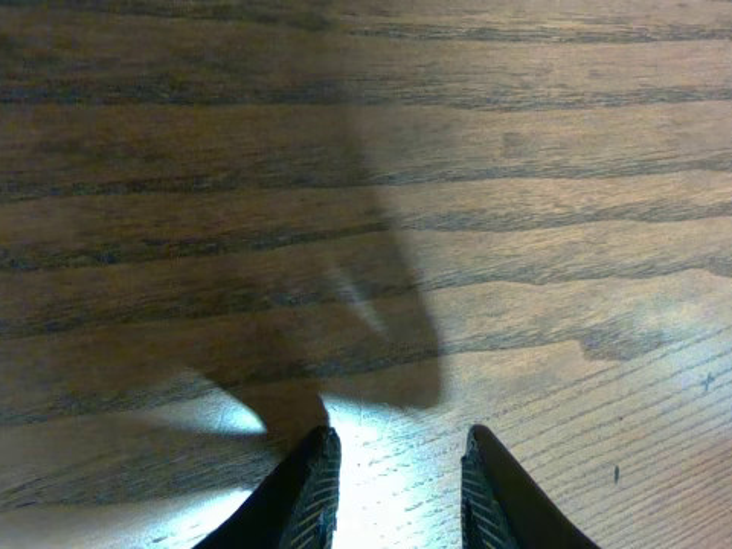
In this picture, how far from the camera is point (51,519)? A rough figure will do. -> The distance between the camera and point (51,519) comes out to 8 centimetres.
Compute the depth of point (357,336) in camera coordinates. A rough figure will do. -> The distance from the camera to point (357,336) is 9 centimetres.
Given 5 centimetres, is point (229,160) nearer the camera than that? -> No
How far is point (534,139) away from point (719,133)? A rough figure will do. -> Between point (534,139) and point (719,133), the distance is 5 centimetres.
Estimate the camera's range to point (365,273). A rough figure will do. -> Point (365,273) lies at roughly 9 centimetres from the camera.
